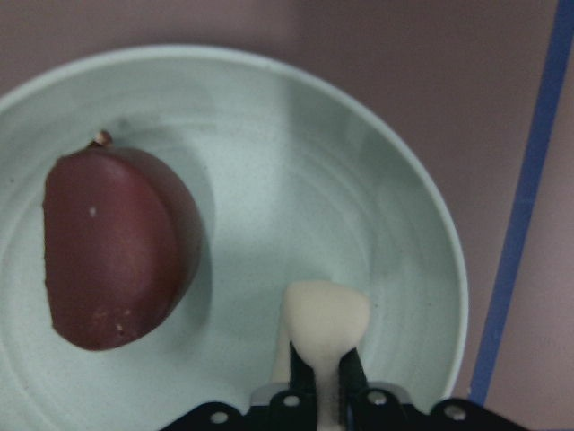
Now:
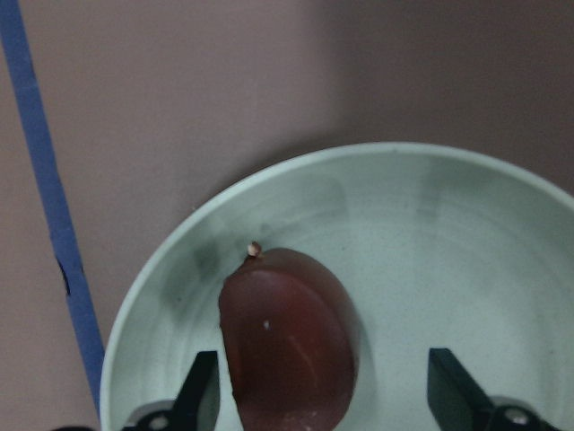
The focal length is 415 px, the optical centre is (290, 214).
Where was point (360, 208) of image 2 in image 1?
[229, 129]
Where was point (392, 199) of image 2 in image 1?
[262, 127]
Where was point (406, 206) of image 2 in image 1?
[275, 138]
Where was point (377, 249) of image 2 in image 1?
[238, 175]
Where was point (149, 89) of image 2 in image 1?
out of view
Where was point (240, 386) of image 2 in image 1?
[52, 272]
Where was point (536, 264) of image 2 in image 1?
[379, 221]
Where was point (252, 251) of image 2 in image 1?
[99, 139]
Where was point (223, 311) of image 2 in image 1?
[49, 189]
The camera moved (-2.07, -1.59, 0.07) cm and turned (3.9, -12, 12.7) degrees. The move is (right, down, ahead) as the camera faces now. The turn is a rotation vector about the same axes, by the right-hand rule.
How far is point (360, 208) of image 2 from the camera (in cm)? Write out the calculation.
In image 1: (229, 129)
Lens distortion: small
With the camera's turn undone = (229, 129) rotated by (-3.9, 12, -12.7) degrees = (302, 164)
Shift in x = 302 − 360 = -58 px
Pixels from centre = 302 − 290 = 12 px
Depth = (focal length × move right − pixels from centre × move ahead) ÷ shift = (415 × (-2.07) − 12 × 0.07) ÷ (-58) = (-859.05 − 0.84) ÷ (-58) = -859.89 ÷ (-58) = 14.8 cm
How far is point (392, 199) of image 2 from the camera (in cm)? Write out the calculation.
In image 1: (262, 127)
Lens distortion: small
With the camera's turn undone = (262, 127) rotated by (-3.9, 12, -12.7) degrees = (333, 154)
Shift in x = 333 − 392 = -59 px
Pixels from centre = 333 − 290 = 43 px
Depth = (focal length × move right − pixels from centre × move ahead) ÷ shift = (415 × (-2.07) − 43 × 0.07) ÷ (-59) = (-859.05 − 3.01) ÷ (-59) = -862.06 ÷ (-59) = 14.6 cm
